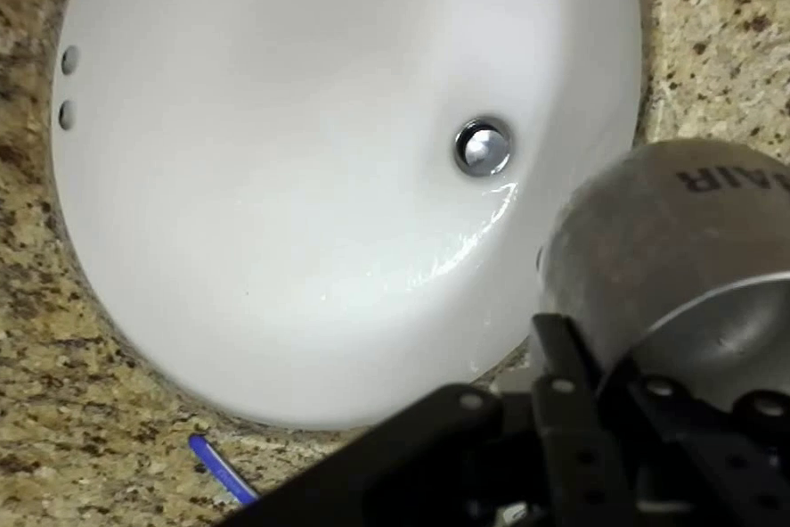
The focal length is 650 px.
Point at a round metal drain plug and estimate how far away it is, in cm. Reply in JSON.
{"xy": [484, 146], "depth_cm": 55.6}
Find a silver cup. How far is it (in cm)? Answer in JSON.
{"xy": [713, 278], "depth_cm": 13.3}
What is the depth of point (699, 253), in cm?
13.9
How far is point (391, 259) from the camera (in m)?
0.576
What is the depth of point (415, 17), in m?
0.481
